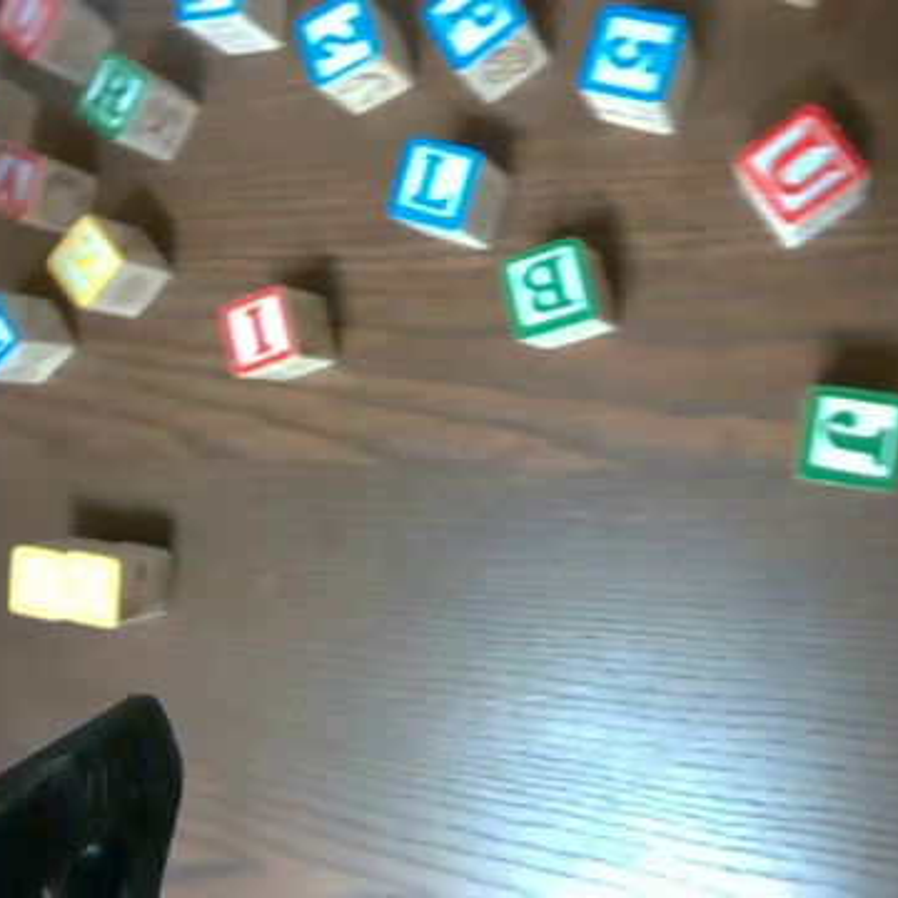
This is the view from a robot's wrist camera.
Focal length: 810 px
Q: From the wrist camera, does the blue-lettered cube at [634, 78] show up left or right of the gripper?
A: right
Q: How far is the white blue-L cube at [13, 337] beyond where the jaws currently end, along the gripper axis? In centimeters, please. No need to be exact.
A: approx. 27 cm
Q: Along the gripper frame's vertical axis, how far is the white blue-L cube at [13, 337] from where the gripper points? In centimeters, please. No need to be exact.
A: 3 cm down
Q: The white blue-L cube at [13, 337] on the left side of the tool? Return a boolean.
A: true
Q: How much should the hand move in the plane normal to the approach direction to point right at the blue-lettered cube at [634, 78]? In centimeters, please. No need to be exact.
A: 2 cm to the right and 7 cm up
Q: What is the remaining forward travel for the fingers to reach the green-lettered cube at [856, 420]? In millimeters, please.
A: approx. 160 mm
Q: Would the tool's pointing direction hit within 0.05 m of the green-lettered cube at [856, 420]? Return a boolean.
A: false
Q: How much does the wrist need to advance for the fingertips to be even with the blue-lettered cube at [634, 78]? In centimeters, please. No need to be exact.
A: approx. 23 cm
